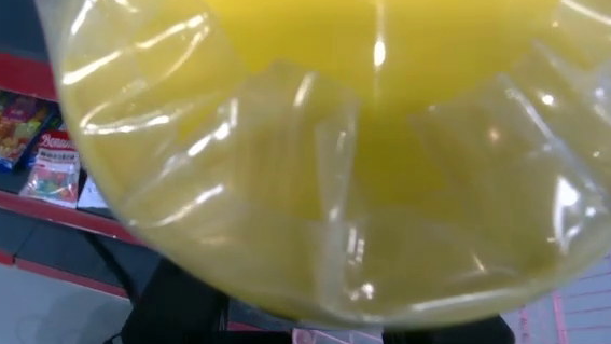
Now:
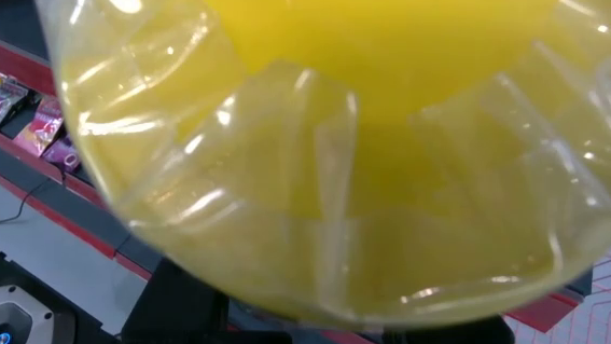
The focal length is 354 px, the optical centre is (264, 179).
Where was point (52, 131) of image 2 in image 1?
out of view
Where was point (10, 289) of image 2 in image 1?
out of view
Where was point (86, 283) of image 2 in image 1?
out of view
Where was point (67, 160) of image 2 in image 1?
out of view
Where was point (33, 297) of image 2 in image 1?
out of view
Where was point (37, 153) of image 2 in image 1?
out of view
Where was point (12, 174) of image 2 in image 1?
out of view
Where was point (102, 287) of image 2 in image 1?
[5, 300]
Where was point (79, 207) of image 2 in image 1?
out of view
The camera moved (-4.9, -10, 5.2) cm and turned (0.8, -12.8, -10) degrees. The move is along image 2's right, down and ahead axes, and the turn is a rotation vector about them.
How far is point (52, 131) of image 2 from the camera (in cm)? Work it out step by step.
Same point in image 1: out of view, so can't triangulate
Depth by eye ≈ 91.8 cm
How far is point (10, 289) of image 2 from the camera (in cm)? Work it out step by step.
Same point in image 1: out of view, so can't triangulate
Depth by eye ≈ 40.1 cm
